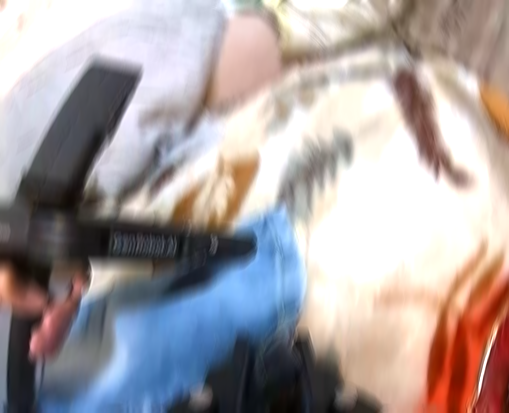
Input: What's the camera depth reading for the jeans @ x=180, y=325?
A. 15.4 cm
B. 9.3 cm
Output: A
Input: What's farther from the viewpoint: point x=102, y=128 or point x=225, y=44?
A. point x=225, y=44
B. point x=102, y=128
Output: A
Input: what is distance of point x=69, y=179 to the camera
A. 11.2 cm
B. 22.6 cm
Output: A
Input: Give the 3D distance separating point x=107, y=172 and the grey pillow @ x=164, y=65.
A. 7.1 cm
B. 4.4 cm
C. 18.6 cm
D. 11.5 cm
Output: C
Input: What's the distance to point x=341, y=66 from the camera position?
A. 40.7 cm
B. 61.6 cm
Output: A
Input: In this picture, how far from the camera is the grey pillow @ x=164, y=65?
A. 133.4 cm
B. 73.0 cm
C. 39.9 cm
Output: C
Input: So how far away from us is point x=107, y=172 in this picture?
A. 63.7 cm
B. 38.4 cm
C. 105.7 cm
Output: B
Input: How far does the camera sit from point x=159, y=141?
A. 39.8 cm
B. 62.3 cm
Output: A
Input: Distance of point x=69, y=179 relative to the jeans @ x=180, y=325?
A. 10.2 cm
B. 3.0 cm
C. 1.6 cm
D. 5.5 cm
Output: A
